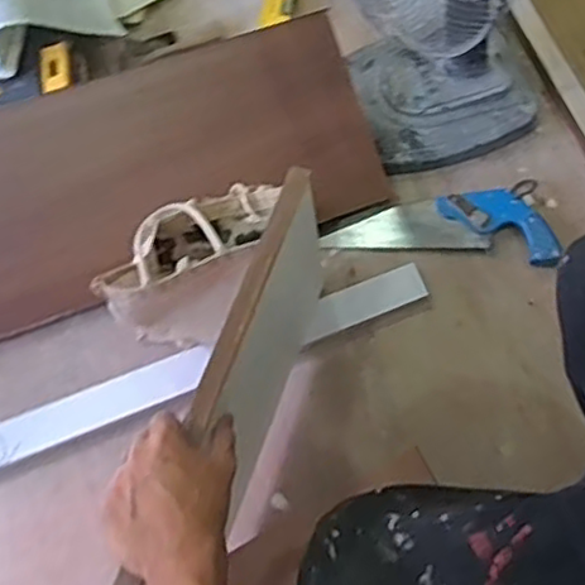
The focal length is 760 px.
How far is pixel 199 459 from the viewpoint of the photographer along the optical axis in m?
0.69

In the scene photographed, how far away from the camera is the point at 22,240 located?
1115 millimetres

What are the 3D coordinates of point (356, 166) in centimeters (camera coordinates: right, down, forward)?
(9.1, -18.0, 107.6)

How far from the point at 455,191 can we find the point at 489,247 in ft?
0.38

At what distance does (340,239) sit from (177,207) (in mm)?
257

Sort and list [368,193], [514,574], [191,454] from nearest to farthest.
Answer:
[514,574] < [191,454] < [368,193]

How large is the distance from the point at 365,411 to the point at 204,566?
0.41 meters

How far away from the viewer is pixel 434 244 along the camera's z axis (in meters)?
1.07

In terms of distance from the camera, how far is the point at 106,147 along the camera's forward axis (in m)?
1.10

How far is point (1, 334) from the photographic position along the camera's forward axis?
1.12 meters

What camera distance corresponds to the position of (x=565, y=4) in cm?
164.1

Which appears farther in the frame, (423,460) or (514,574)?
(423,460)

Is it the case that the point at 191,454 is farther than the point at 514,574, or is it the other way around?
the point at 191,454

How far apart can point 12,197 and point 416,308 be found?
1.859ft

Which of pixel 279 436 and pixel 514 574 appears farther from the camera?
pixel 279 436

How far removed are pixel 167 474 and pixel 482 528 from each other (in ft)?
0.83

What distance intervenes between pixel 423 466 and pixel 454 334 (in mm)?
174

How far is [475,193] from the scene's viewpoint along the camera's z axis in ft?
3.52

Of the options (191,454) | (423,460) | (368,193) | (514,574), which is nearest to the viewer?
(514,574)

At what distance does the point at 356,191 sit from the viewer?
1081mm

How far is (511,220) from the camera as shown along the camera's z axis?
3.399 ft

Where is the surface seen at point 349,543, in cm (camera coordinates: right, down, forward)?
(5.4, 21.1, 70.8)

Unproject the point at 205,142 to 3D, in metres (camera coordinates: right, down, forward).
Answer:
(-0.121, -0.214, 1.095)
